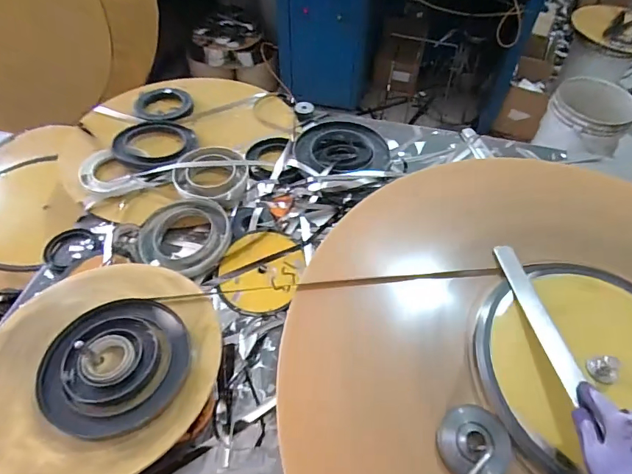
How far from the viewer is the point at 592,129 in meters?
1.572

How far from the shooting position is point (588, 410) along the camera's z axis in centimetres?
44.1

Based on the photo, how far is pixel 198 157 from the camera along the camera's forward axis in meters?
0.821

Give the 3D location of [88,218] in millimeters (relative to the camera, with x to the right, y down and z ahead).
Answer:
(-387, -31, 742)

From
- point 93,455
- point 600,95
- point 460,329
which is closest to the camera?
point 93,455

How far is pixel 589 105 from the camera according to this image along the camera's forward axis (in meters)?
1.693

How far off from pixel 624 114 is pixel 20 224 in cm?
202.6

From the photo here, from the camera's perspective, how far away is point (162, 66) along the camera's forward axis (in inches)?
85.17

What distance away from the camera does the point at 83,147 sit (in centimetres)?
88.7

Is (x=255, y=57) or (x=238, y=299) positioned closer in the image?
(x=238, y=299)

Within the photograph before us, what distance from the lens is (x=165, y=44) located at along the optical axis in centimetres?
215.0

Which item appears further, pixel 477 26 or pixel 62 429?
pixel 477 26

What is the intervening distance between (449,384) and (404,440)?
0.089 m

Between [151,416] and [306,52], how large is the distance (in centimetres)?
186.6

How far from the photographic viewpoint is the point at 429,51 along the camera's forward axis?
2.081 m

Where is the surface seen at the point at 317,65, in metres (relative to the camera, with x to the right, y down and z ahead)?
(0.010, -0.848, 2.062)

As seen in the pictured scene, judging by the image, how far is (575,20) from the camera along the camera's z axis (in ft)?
6.787

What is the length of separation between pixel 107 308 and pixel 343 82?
73.09 inches

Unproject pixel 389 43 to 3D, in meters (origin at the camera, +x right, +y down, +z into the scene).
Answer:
(0.380, -0.991, 2.116)

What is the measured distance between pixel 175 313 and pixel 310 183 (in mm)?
343

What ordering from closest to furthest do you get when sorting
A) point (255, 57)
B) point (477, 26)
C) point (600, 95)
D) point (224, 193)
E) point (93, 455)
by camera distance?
point (93, 455), point (224, 193), point (600, 95), point (477, 26), point (255, 57)

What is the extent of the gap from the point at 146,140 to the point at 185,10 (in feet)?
5.450

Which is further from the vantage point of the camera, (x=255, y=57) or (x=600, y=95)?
(x=255, y=57)
